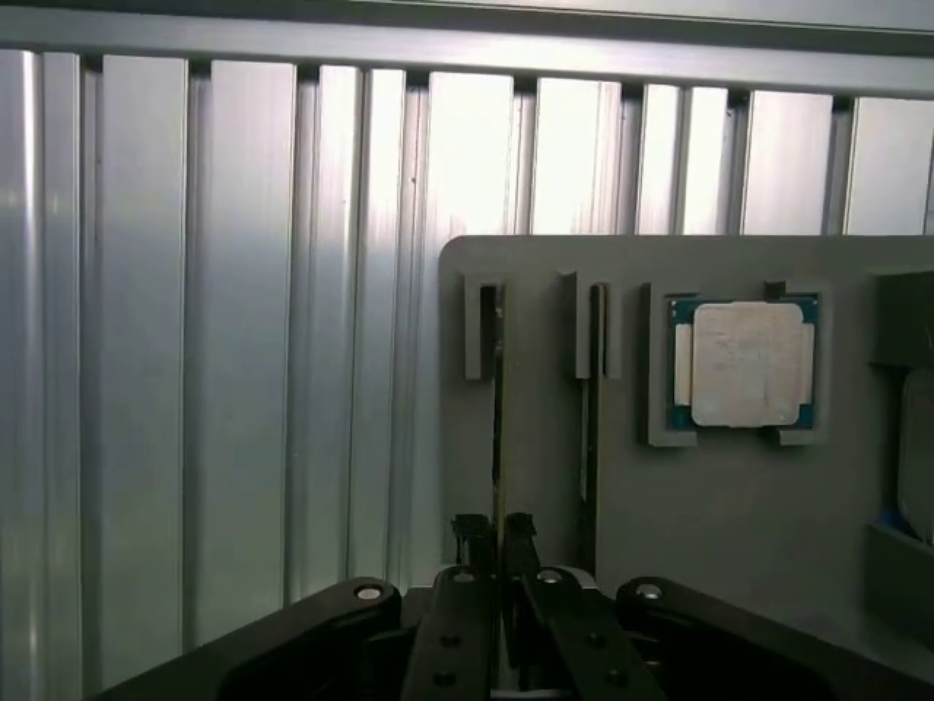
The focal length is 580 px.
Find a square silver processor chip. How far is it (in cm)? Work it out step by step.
Pixel: (753, 346)
Edge pixels: (752, 303), (752, 427)
Span in the image = 427 − 303 = 124 px
Physical span ≈ 4.3 cm
Depth = focal length × physical span / span in the image = 580 × 4.3 / 124 = 20.1 cm
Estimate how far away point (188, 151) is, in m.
0.211
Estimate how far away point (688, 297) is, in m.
0.199
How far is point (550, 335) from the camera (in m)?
0.208
